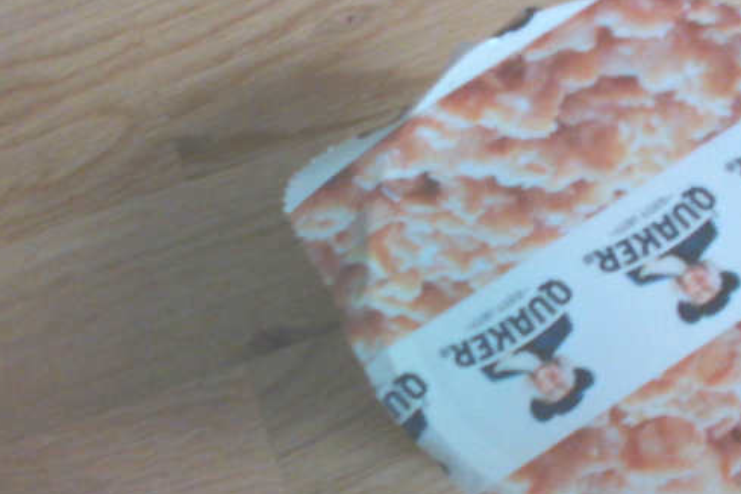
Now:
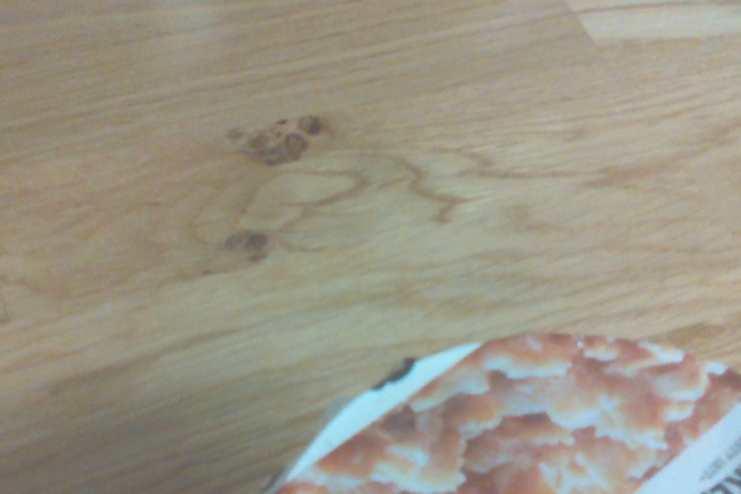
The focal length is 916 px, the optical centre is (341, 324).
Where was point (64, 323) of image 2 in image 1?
out of view
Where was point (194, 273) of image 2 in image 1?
out of view
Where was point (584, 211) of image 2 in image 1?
out of view
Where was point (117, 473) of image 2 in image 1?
out of view
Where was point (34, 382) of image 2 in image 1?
out of view
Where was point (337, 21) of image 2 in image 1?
out of view
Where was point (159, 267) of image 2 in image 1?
out of view
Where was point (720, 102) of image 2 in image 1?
out of view
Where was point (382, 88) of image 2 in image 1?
out of view
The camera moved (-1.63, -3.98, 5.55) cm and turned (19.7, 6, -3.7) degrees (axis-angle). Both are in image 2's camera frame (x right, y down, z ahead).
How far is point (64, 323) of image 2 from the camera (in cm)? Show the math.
Match in image 1: out of view, so can't triangulate
Depth ~ 23.7 cm
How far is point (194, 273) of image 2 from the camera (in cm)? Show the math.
Match in image 1: out of view, so can't triangulate
Depth ~ 25.0 cm
